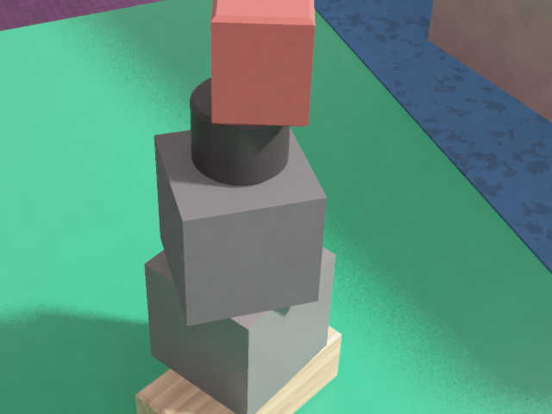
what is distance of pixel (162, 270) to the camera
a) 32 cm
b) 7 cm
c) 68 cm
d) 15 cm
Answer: a
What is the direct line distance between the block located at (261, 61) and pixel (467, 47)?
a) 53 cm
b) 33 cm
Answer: b
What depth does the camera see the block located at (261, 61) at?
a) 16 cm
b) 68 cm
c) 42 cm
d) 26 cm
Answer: d
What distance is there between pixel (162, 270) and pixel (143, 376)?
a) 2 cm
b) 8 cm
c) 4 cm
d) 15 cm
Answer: b
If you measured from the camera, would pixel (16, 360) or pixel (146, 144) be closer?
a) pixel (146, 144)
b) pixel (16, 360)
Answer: b
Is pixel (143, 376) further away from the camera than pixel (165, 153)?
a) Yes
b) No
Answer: a
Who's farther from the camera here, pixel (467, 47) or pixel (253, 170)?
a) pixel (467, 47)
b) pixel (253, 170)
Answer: a
